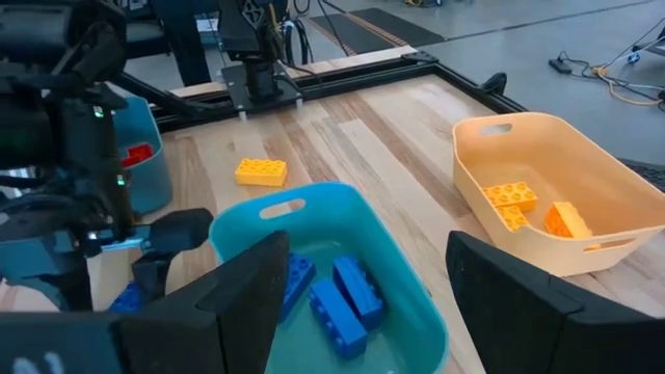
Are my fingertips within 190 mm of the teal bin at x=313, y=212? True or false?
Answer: false
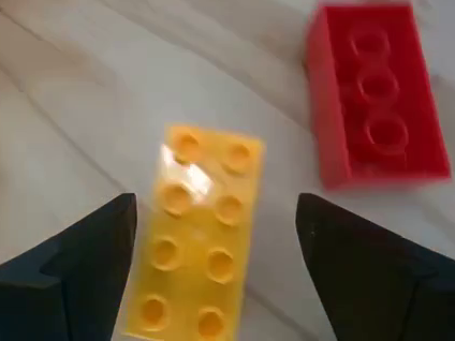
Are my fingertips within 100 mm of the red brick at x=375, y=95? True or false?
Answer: true
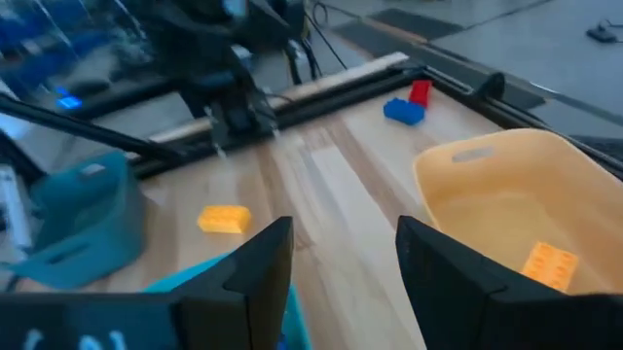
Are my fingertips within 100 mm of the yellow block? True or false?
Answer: false
